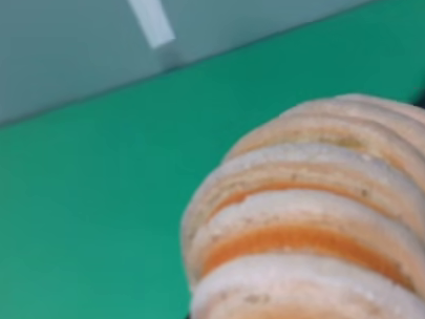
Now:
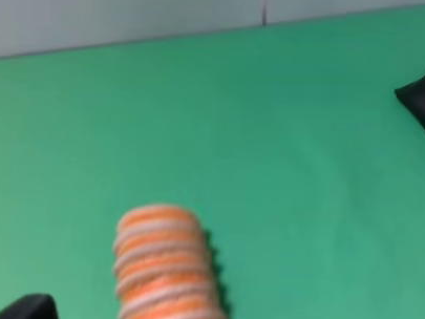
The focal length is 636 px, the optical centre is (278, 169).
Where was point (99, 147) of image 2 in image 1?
out of view
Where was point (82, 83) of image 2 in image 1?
out of view
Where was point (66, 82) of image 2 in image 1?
out of view
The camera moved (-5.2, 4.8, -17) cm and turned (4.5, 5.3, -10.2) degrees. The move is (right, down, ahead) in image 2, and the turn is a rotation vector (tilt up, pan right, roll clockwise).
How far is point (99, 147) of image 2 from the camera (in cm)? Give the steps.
Same point in image 1: out of view, so can't triangulate
Depth by eye ≈ 47.8 cm
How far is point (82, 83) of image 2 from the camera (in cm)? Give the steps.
Same point in image 1: out of view, so can't triangulate
Depth by eye ≈ 52.6 cm
